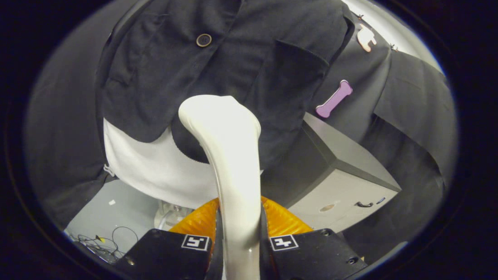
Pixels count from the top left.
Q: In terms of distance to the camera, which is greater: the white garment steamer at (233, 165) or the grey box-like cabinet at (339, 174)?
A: The grey box-like cabinet
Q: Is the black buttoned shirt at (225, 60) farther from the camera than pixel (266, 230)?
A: Yes
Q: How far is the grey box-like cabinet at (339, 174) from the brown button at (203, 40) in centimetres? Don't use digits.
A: Twenty-nine centimetres
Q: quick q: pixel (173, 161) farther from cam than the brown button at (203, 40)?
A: Yes
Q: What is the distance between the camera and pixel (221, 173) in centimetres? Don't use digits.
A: Eleven centimetres
